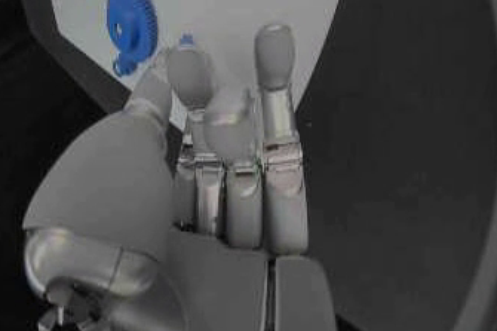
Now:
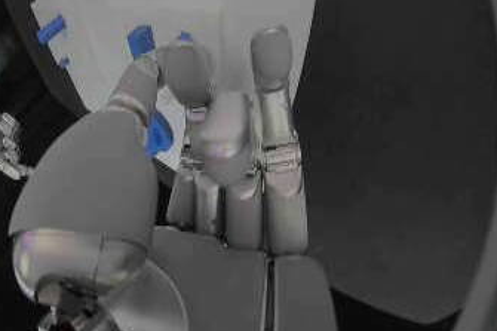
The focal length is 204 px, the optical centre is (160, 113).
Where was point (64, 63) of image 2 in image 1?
out of view
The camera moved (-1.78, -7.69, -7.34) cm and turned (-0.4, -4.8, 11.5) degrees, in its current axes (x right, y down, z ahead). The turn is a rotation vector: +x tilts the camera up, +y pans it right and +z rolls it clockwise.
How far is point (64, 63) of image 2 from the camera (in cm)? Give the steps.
Same point in image 1: out of view, so can't triangulate
Depth by eye ~ 29.0 cm
